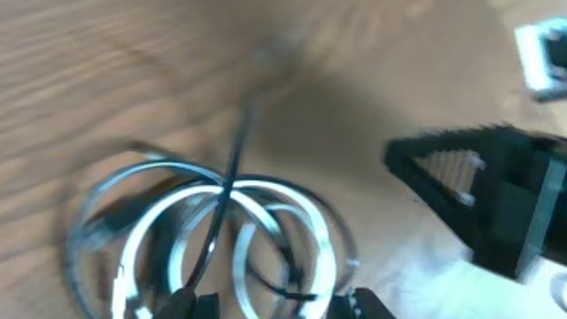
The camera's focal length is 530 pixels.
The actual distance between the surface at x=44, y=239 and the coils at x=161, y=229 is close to 6.9 centimeters.
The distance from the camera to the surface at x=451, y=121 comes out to 61.5 centimeters.
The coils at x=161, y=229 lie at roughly 32.2 centimeters from the camera.
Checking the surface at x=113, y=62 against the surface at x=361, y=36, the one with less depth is the surface at x=113, y=62.
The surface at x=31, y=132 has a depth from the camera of 28.7 centimeters.
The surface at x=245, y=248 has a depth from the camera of 36.1 centimeters.
